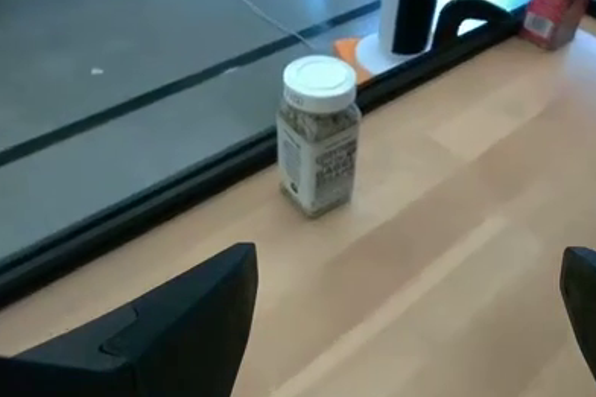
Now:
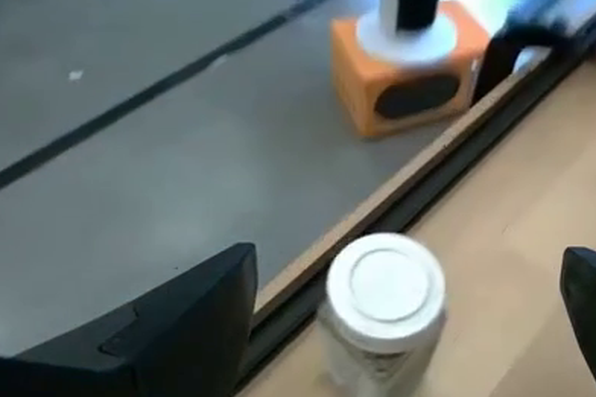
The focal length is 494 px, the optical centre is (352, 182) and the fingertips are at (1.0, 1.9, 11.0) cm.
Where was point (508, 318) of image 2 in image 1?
[419, 174]
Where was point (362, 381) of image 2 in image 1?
[301, 153]
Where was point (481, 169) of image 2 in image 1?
[419, 90]
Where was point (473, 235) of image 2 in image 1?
[403, 126]
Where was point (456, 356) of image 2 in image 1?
[378, 190]
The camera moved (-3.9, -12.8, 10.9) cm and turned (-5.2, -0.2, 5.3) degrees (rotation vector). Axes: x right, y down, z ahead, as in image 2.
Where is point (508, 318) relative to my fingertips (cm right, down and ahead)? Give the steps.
In image 1: (419, 174)
Lens distortion: small
Without the rotation = (419, 174) rotated by (5.2, 0.2, -5.3) degrees = (418, 123)
Parallax in y = 123 - 318 = -195 px
Pixels from centre = 123 - 182 = -59 px
Depth = (focal length * move down - pixels from centre * move ahead) / parallax = (494 * (-12.8) - (-59) * 10.9) / (-195) = (-6323.2 - (-643.1)) / (-195) = -5680.1 / (-195) = 29.1 cm
Right of the camera = (x - centre x) * depth / focal length = (508 - 352) * 29.1 / 494 = 9.2 cm
Down from the camera = (y - centre y) * depth / focal length = (318 - 182) * 29.1 / 494 = 8.0 cm
From the fingertips = (right, down, depth) - fingertips = (9.2, 8.0, 29.1) - (1.0, 1.9, 11.0) = (8.2, 6.1, 18.1) cm
If I closed now, would that point be between the fingertips? no
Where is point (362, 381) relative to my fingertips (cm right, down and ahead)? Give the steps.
In image 1: (301, 153)
Lens distortion: small
Without the rotation = (301, 153) rotated by (5.2, 0.2, -5.3) degrees = (298, 113)
Parallax in y = 113 - 381 = -268 px
Pixels from centre = 113 - 182 = -69 px
Depth = (focal length * move down - pixels from centre * move ahead) / parallax = (494 * (-12.8) - (-69) * 10.9) / (-268) = (-6323.2 - (-752.1)) / (-268) = -5571.1 / (-268) = 20.8 cm
Right of the camera = (x - centre x) * depth / focal length = (362 - 352) * 20.8 / 494 = 0.4 cm
Down from the camera = (y - centre y) * depth / focal length = (381 - 182) * 20.8 / 494 = 8.4 cm
From the fingertips = (right, down, depth) - fingertips = (0.4, 8.4, 20.8) - (1.0, 1.9, 11.0) = (-0.6, 6.5, 9.8) cm
If I closed now, would that point be between the fingertips? no
